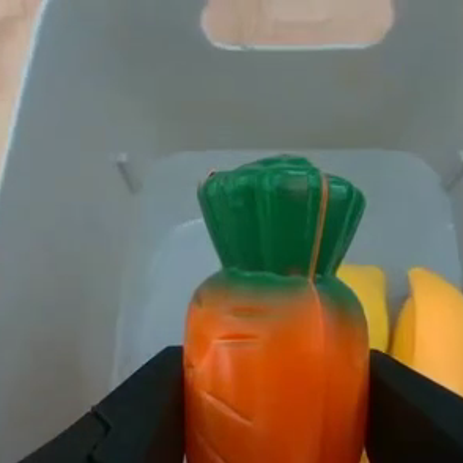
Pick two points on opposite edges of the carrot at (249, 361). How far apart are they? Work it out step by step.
Actual size: about 3.2 cm
Edge pixels: (185, 361), (367, 361)
Size in pixels = 367 - 185 = 182 px
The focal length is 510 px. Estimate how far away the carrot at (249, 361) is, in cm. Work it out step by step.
Distance from the camera = focal length * actual size / size in pixels = 510 * 3.2 / 182 = 9.0 cm
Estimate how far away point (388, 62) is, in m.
0.164
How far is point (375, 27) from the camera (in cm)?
23.3
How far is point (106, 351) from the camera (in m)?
0.180
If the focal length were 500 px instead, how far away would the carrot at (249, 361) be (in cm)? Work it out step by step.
Distance from the camera = focal length * actual size / size in pixels = 500 * 3.2 / 182 = 8.8 cm
